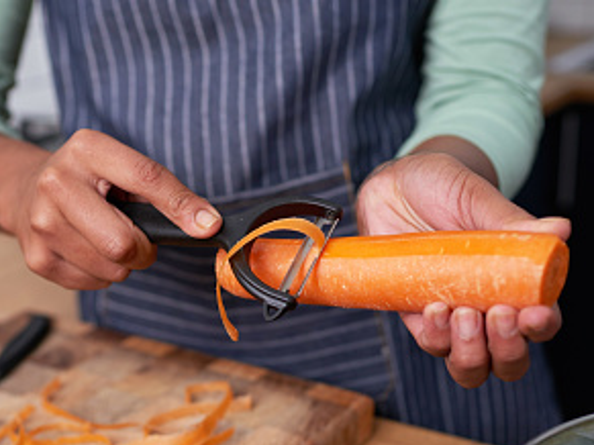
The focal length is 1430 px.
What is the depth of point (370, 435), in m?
0.903
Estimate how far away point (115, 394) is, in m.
0.939
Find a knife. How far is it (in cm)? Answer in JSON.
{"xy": [1, 366], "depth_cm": 96.7}
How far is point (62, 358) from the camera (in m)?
0.995
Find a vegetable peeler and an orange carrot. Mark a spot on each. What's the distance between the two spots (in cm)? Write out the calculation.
Vegetable peeler: at (239, 233), depth ≈ 77.4 cm
Orange carrot: at (417, 268), depth ≈ 74.9 cm
Gap in the image plane ≈ 9.5 cm
Depth gap = 77.4 − 74.9 = 2.5 cm
Total distance = √(gap in the image plane² + depth gap²) = √(9.5² + 2.5²) = 9.8 cm
